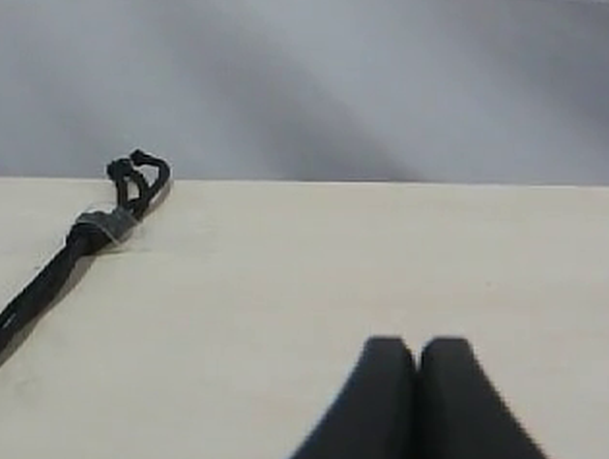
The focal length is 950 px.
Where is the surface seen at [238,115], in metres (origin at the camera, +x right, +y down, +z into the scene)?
(-0.069, -0.120, 1.008)

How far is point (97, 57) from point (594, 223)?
0.604 m

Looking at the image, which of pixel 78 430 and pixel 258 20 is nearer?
pixel 78 430

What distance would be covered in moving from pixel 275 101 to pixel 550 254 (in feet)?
1.505

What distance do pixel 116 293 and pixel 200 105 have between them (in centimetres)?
44.8

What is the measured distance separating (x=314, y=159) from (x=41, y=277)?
44.2cm

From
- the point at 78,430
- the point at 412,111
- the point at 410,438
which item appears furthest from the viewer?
the point at 412,111

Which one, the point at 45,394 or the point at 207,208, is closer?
the point at 45,394

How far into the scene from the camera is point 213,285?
60.0 cm

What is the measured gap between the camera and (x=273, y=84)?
3.211ft

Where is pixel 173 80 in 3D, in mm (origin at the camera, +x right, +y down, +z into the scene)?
(-138, -157, 1013)

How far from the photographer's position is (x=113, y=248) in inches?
25.83

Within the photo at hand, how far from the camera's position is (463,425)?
0.093 m

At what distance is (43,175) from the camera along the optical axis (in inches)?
44.04

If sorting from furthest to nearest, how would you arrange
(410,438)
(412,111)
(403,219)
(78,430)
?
(412,111) > (403,219) > (78,430) > (410,438)

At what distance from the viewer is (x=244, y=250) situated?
25.02 inches

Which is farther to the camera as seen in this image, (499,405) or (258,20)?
(258,20)

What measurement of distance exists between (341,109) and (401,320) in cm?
45.9

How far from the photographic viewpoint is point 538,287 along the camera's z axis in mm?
561

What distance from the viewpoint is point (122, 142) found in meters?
1.067

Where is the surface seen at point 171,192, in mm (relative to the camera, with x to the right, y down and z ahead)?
(-101, -28, 734)

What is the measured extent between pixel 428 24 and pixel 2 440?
0.572 metres

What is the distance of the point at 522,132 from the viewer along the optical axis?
0.919 meters
